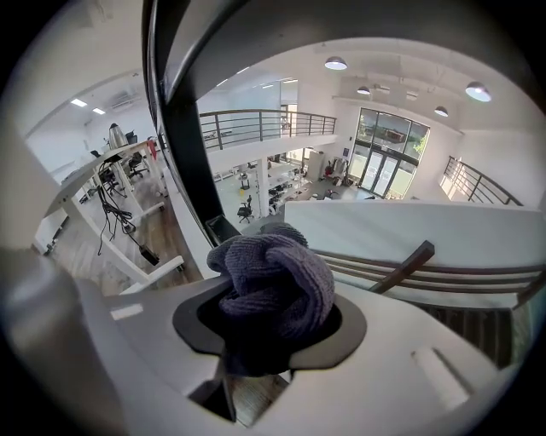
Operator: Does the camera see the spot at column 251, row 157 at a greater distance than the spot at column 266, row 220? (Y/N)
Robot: N
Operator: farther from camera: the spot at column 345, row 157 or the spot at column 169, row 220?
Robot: The spot at column 345, row 157
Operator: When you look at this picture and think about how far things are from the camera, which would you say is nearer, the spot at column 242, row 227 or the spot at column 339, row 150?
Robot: The spot at column 242, row 227
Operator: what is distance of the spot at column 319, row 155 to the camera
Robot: 634 cm
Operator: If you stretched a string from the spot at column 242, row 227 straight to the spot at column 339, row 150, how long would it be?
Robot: 588 cm
